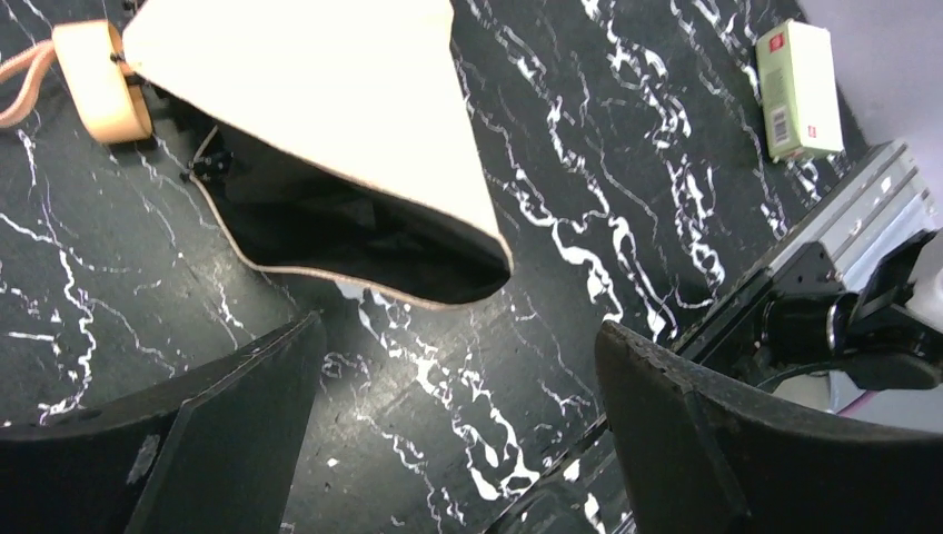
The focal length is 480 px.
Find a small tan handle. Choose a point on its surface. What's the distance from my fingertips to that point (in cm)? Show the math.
Where the fingertips would meet: at (455, 329), depth ≈ 14.9 cm
Small tan handle: at (87, 41), depth ≈ 21.6 cm
Ahead = object depth − fingertip depth = 21.6 − 14.9 = 6.7 cm
Right of the fingertips ≈ -16.9 cm
Down from the fingertips ≈ -12.2 cm
Straight-line distance = √(ahead² + right² + down²) = √(6.7² + (-16.9)² + (-12.2)²) = 21.9 cm
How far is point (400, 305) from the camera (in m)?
0.30
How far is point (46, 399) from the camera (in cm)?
22.7
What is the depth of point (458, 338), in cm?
30.8
